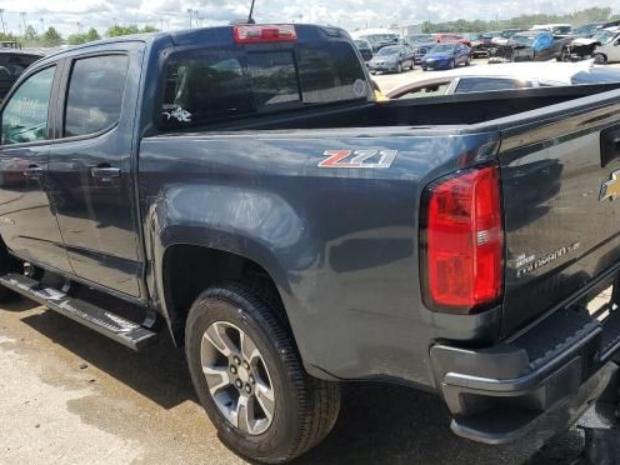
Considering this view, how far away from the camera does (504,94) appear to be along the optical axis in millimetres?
4104

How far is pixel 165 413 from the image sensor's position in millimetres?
3825

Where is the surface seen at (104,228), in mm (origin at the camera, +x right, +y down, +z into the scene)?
(-1133, -23, 3774)

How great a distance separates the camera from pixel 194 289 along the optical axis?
3509mm

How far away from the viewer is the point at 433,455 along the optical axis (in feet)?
10.6

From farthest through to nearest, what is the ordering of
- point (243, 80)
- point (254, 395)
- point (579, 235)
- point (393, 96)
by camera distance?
point (393, 96) → point (243, 80) → point (254, 395) → point (579, 235)

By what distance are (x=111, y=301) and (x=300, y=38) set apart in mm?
2720

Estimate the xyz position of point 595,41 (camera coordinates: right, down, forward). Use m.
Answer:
(14.26, -9.52, 33.74)

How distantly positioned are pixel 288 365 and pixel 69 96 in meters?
2.35

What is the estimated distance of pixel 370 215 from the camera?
7.59 feet

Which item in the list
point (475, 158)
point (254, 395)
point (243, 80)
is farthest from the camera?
point (243, 80)

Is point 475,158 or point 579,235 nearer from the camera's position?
point 475,158

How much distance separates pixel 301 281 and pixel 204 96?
1.51 meters

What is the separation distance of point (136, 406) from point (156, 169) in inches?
58.8

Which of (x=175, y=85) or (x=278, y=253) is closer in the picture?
(x=278, y=253)

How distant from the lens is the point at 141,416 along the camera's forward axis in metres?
3.80

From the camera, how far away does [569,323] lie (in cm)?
245

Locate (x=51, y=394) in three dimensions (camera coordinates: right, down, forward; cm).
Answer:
(-157, 98, 415)

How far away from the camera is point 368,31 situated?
54.0 meters

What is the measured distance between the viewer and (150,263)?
3508mm

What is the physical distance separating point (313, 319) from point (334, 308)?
0.13 metres

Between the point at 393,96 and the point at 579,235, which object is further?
the point at 393,96

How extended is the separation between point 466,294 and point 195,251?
1578 mm
